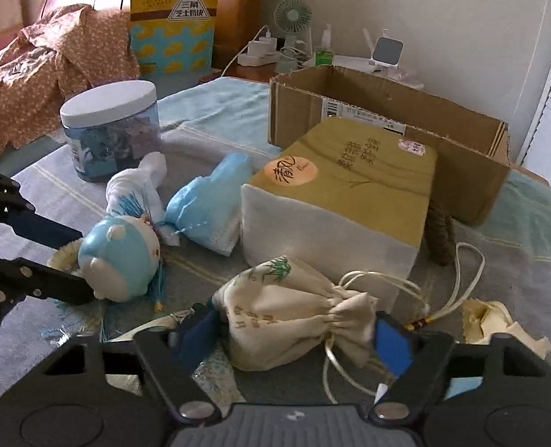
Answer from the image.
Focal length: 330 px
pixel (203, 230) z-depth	0.198 meters.
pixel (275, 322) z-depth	0.128 meters.
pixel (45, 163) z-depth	0.314 meters.
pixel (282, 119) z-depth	0.304 meters.
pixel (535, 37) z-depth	0.572 meters.
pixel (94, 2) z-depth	1.112 meters.
